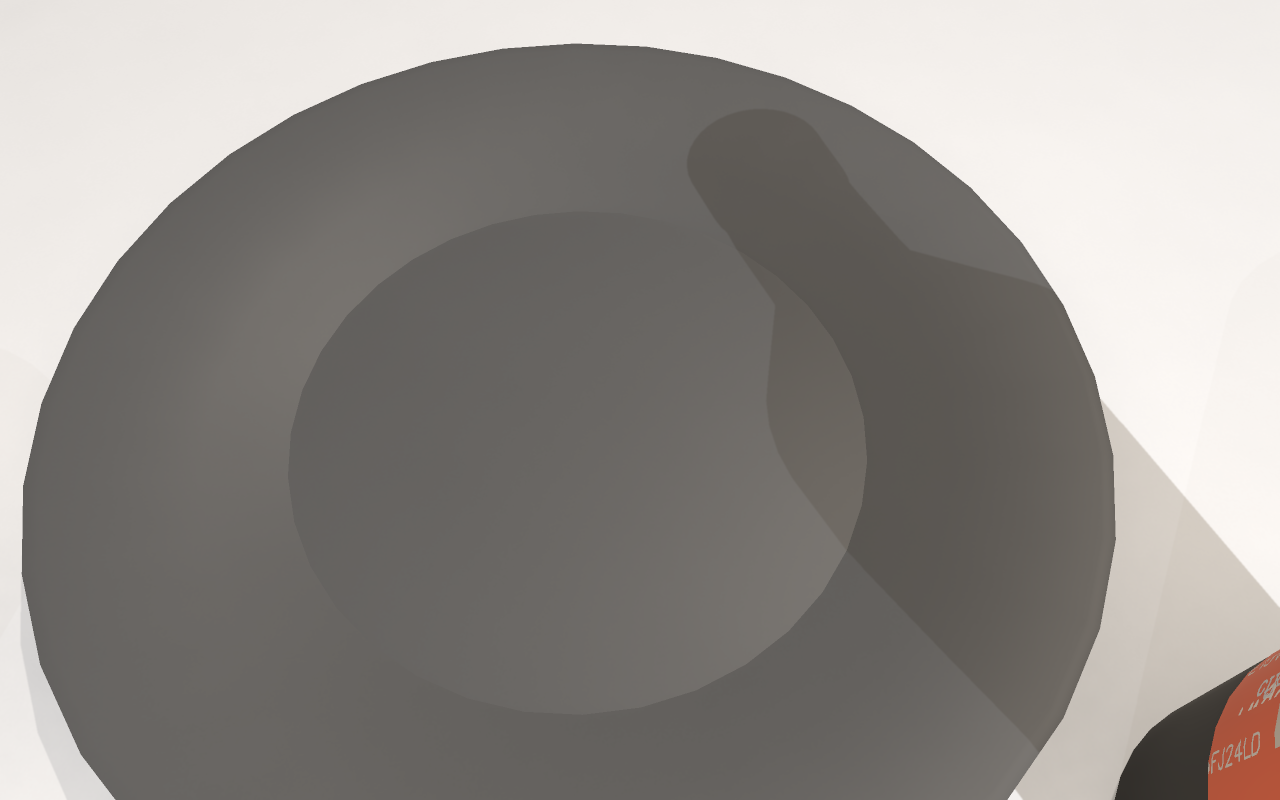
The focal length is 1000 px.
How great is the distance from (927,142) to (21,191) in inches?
10.65

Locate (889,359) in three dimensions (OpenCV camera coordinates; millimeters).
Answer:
(64, -10, 257)

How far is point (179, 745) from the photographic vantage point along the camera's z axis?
0.194 meters

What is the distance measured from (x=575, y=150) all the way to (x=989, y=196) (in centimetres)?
12.3

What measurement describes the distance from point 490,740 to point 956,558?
10.8 cm

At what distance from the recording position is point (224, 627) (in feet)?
0.699

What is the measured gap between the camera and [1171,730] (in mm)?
198

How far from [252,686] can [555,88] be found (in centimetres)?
18.4

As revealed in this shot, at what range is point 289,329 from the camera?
259 mm

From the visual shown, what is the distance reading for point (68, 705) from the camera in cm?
19.5

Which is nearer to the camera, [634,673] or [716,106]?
[634,673]

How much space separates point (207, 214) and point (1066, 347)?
0.729ft

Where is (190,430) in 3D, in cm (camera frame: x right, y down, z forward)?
(-10.7, 0.7, 23.8)

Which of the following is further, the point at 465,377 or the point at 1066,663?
the point at 465,377

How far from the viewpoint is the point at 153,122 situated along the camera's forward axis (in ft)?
1.013

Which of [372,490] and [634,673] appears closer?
[634,673]

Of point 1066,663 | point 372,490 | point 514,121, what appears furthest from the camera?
point 514,121

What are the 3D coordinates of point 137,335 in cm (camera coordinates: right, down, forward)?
(-12.3, -1.6, 24.6)

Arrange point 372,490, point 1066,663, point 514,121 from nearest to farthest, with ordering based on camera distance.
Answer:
point 1066,663 < point 372,490 < point 514,121

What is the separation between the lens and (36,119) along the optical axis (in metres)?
0.309

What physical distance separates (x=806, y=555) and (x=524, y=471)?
7.0cm

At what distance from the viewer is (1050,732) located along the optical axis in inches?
7.66

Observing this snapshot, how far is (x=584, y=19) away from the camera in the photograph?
1.109 ft
